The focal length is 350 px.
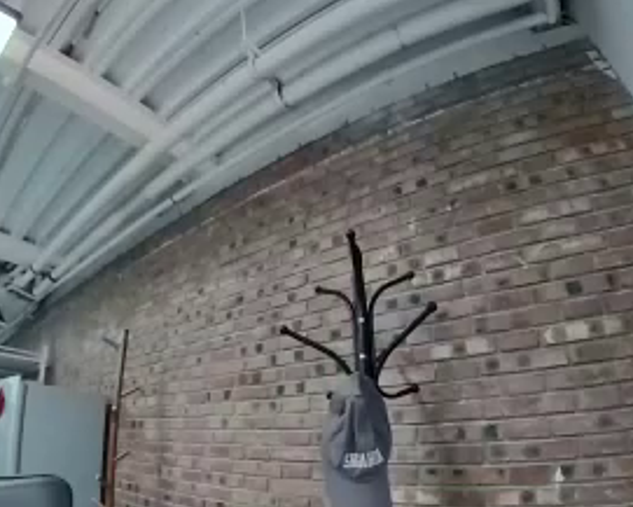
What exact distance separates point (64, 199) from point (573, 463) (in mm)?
3211

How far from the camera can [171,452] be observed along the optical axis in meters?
1.354

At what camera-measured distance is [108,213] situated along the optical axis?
2.167 metres

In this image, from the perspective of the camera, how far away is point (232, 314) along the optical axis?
59.53 inches

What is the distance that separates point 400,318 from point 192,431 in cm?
101.8

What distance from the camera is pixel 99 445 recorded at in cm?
151.0

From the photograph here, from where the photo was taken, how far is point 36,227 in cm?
255.9

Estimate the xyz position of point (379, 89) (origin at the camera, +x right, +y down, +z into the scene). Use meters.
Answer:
(0.278, -0.707, 1.541)

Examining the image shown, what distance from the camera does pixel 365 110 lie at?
5.325 feet

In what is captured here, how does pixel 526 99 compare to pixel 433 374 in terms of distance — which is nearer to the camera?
pixel 433 374

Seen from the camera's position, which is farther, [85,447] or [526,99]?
[85,447]

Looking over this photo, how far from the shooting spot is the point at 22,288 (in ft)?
8.520

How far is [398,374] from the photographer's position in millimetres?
1039

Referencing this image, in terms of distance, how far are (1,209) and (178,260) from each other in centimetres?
186.7

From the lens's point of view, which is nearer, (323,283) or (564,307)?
(564,307)

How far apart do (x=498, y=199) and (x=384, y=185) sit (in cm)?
42.2

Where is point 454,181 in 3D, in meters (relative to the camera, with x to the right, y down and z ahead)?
(0.474, -0.259, 1.241)

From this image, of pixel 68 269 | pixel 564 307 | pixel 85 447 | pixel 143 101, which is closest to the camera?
pixel 564 307

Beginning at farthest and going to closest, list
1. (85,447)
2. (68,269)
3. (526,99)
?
(68,269)
(85,447)
(526,99)

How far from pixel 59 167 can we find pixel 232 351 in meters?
1.864

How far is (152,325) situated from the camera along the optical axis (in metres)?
1.813

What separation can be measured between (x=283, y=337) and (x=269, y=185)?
0.793 m

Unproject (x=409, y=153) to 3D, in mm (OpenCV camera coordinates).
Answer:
(359, -390, 1393)
